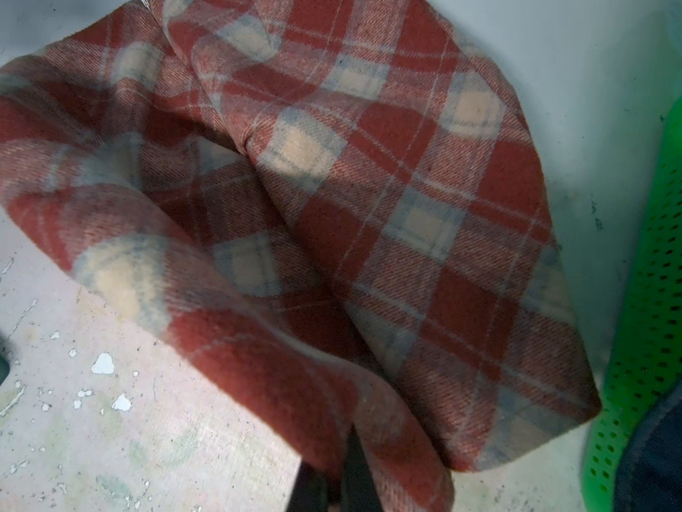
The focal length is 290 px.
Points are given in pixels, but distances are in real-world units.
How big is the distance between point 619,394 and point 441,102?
0.216 m

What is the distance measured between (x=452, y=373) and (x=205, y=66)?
26.8cm

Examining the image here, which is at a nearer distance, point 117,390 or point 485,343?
point 485,343

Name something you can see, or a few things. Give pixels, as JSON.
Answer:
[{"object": "basket wall", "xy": [675, 266]}]

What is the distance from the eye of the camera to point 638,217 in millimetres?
226

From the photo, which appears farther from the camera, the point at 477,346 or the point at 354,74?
the point at 354,74

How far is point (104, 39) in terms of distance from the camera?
22.9 cm

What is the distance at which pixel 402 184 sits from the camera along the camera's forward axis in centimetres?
20.3

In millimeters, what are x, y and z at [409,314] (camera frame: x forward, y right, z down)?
(178, 42, 34)

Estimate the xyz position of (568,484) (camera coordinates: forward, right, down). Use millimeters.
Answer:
(201, 157, 148)

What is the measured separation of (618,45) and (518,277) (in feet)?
0.697

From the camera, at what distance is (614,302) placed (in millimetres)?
218

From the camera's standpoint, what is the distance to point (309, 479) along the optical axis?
0.226 feet

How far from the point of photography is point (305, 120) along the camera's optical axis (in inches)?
8.12

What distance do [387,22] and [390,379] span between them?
0.251 meters

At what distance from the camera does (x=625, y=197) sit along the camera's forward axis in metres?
0.229

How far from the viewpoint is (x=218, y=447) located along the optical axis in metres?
0.219

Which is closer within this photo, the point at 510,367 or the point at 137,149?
the point at 510,367
